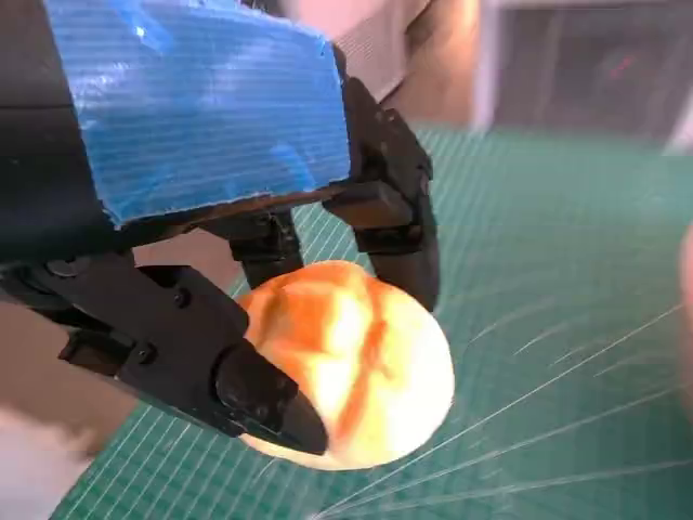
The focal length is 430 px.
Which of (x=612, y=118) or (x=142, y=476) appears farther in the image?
(x=612, y=118)

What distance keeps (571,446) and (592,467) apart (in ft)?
0.04

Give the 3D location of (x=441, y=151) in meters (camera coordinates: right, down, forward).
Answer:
(0.086, -0.100, 0.381)

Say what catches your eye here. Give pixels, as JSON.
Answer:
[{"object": "round golden bread roll", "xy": [347, 363]}]

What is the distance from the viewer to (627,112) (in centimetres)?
89.6

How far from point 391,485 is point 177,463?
0.11 meters

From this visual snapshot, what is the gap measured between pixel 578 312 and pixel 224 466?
214mm

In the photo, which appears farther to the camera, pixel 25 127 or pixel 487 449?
pixel 487 449

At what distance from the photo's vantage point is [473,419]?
21.4cm

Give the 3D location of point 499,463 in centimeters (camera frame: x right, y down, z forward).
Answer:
(7.2, 9.4, 19.7)

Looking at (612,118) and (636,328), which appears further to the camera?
(612,118)

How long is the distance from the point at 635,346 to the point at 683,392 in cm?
2.9

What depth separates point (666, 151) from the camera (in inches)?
13.08

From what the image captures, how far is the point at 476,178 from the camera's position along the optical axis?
34.6 centimetres

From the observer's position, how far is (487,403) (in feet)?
0.72

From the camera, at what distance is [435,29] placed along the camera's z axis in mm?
2013

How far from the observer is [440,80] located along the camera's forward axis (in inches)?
67.29

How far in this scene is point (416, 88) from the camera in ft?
5.56
